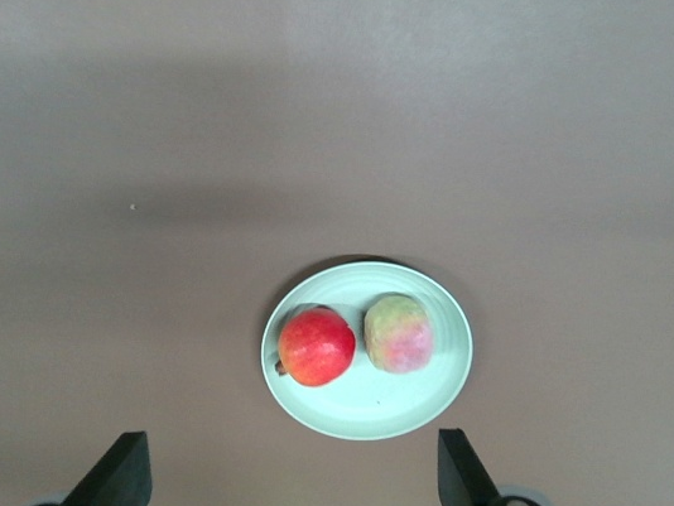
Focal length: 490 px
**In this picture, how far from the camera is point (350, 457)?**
606 mm

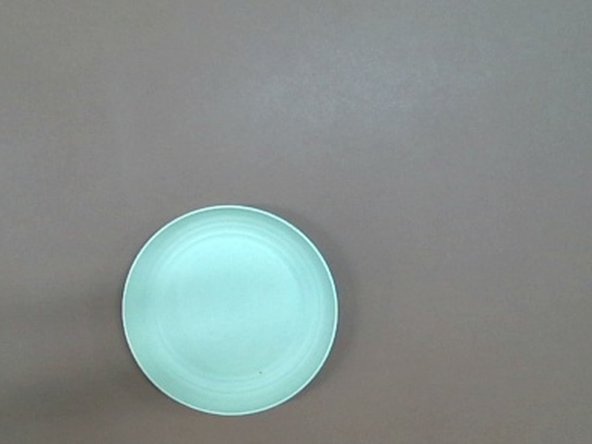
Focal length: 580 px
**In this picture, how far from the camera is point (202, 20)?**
597 mm

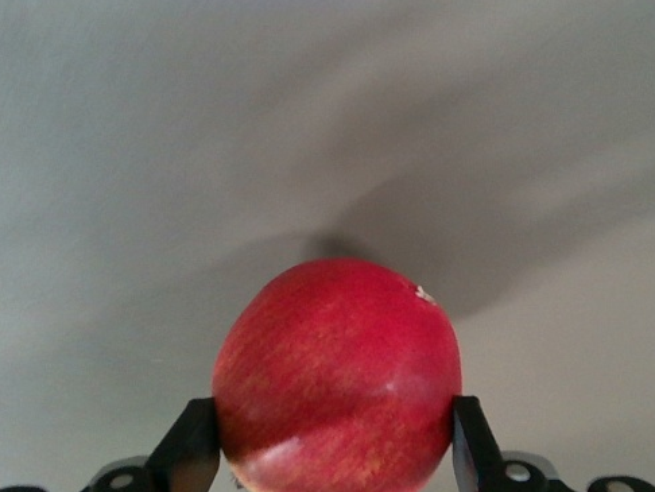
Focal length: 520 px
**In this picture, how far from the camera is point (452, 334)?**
160 mm

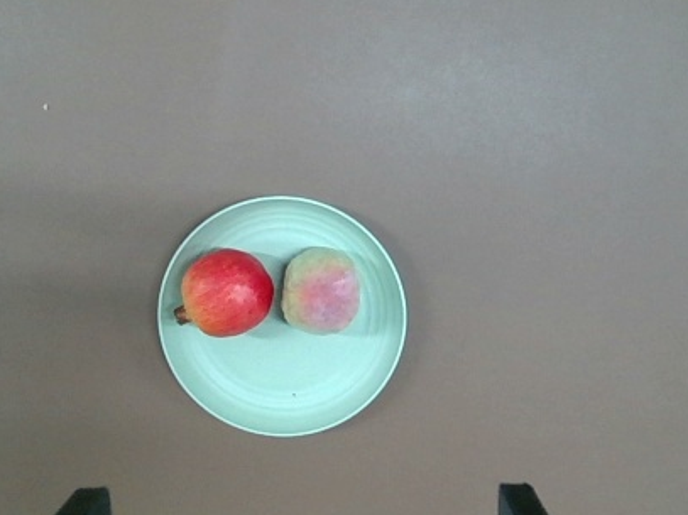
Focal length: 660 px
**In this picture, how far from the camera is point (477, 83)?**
581 mm

